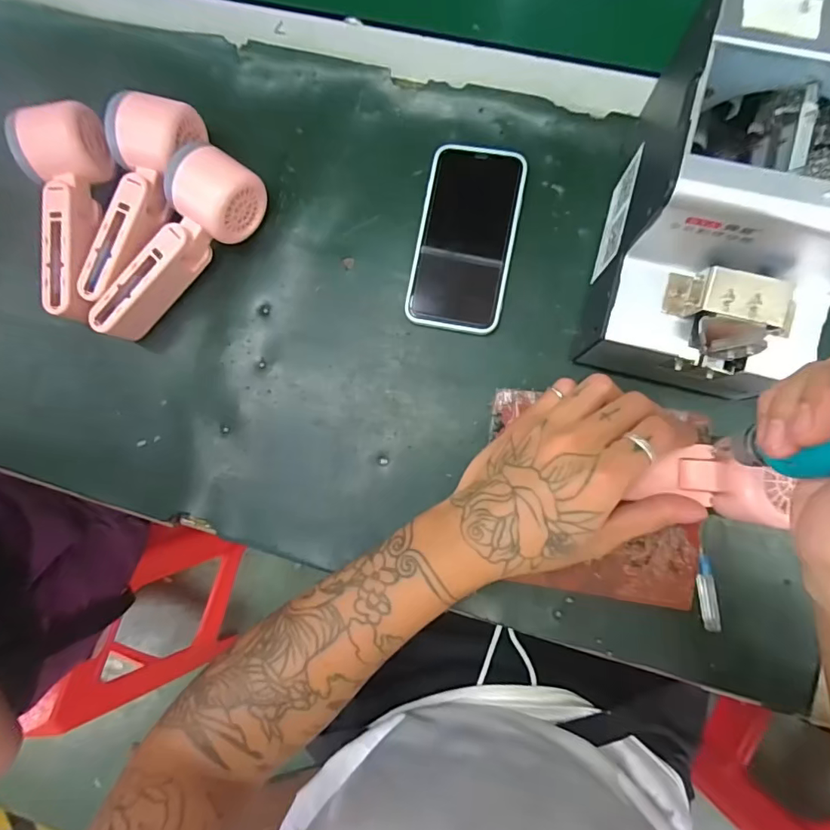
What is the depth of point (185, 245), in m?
0.357
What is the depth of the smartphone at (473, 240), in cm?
38.6
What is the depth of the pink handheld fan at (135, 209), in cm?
38.3
